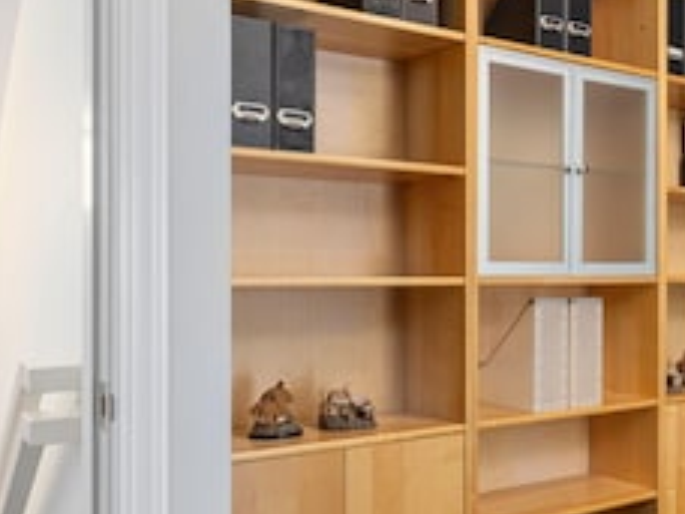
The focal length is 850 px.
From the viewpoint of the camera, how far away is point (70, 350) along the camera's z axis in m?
1.95

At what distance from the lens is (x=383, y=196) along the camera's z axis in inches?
99.5

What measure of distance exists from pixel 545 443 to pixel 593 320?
0.49m

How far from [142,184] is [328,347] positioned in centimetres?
119

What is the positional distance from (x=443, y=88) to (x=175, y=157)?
48.1 inches

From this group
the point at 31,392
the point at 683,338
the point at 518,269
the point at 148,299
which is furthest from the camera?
the point at 683,338

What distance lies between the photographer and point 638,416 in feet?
8.89

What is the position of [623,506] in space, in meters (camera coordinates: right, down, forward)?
(0.94, 0.84, 2.71)

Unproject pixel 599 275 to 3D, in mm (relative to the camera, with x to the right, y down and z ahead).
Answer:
(784, 60, 2517)

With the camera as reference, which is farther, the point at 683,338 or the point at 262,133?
the point at 683,338

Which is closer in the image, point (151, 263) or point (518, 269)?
point (151, 263)

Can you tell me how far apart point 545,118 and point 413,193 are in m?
0.45

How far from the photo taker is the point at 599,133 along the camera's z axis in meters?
2.62

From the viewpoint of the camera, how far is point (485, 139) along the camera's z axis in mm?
2332

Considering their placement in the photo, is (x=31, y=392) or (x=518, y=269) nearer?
(x=31, y=392)

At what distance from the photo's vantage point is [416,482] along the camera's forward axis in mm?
2166

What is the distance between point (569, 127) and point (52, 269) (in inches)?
58.9

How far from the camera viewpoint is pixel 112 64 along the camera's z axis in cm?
135

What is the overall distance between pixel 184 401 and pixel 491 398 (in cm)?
145

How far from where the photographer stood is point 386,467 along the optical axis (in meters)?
2.12

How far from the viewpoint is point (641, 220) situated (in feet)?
8.75

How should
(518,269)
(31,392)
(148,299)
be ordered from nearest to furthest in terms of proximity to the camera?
1. (148,299)
2. (31,392)
3. (518,269)

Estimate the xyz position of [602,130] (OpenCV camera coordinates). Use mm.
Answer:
(820, -387, 2629)
